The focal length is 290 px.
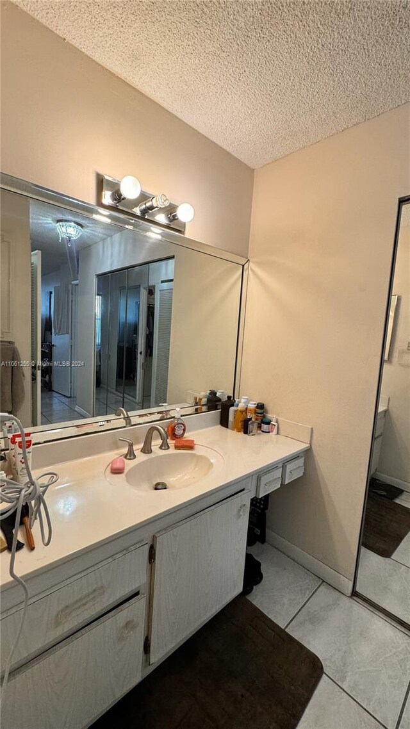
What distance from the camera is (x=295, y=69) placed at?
3.76 ft

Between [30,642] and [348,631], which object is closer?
[30,642]

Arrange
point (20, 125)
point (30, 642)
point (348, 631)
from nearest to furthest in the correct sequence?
point (30, 642) < point (20, 125) < point (348, 631)

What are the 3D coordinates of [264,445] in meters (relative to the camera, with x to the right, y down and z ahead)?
(0.31, 0.43, 1.56)

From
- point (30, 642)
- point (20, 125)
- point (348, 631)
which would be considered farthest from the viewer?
point (348, 631)

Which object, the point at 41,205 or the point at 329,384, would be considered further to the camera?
the point at 329,384

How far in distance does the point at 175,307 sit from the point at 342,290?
89cm

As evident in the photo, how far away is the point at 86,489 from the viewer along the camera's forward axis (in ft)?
3.46

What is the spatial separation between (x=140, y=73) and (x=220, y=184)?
1.99ft

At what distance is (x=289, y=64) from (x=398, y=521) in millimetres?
2339

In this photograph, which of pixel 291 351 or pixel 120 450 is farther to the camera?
pixel 291 351

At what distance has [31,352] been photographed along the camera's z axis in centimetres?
114

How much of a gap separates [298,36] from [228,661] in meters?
2.38

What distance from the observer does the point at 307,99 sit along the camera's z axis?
1284mm

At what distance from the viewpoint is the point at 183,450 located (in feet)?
4.73

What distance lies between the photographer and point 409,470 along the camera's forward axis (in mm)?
1693

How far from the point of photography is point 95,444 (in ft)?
4.31

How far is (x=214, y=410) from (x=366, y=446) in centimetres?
85

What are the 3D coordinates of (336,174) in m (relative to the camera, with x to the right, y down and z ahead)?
(0.66, -0.95, 1.47)

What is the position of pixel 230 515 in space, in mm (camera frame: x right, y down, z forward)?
(105, 628, 1227)

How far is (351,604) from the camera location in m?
1.50

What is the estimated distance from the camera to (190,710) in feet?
3.44

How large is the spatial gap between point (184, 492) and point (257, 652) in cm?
84
